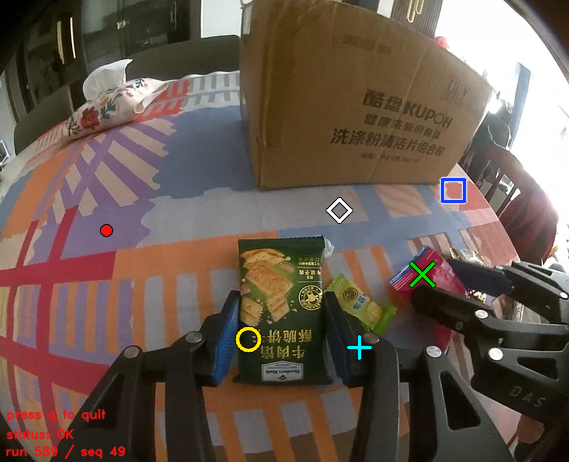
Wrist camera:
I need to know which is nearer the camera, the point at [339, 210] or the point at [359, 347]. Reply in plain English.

That's the point at [359, 347].

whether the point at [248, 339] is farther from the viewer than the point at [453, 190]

No.

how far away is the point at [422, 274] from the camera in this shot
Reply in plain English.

The depth is 123 mm.

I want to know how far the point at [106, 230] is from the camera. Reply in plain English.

Depth: 143 mm.

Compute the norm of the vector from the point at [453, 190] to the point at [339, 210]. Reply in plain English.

I'd say 194 mm.

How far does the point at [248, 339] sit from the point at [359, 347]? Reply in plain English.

It comes to 55 mm.

